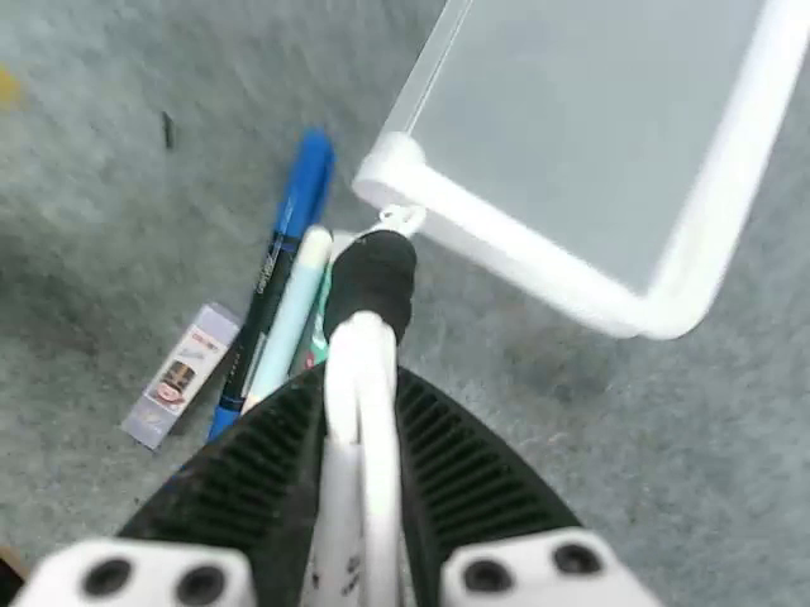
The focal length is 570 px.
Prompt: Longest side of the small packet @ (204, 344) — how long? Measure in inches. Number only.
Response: 2.3

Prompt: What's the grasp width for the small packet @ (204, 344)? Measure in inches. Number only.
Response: 0.6

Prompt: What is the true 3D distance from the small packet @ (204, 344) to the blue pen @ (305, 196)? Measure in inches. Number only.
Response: 2.6

